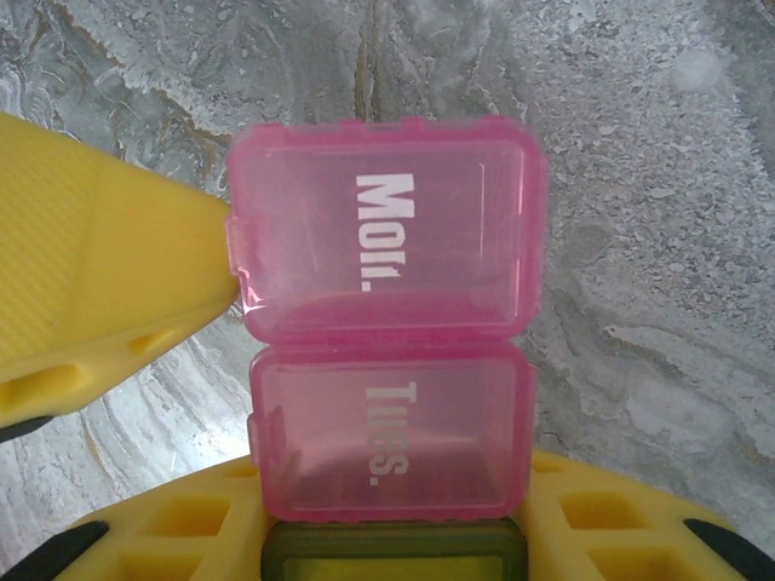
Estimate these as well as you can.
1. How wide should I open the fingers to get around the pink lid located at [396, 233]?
27 mm
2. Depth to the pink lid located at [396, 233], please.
60 mm
